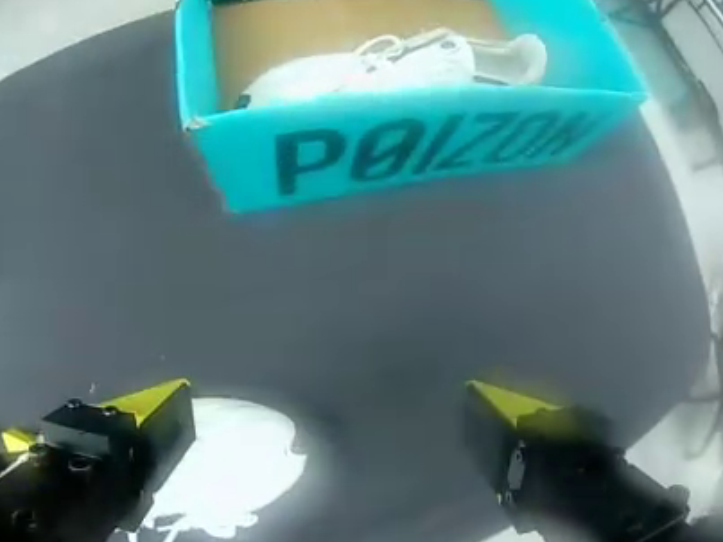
The camera sees the point at (95, 243) at a depth of 0.304m.
The real-world distance between the point at (131, 49) and the point at (348, 124) is approximately 0.343m.
Looking through the camera, the point at (259, 410) is about 0.277m away.
The point at (95, 243) and the point at (641, 379) sit about 0.654m from each other.
Going straight from the point at (259, 410) to the point at (323, 515) covers 0.131m.
The camera sees the point at (641, 379) at a depth of 0.382m.
Of the point at (348, 124) and the point at (189, 207), the one in front from the camera's view is the point at (348, 124).
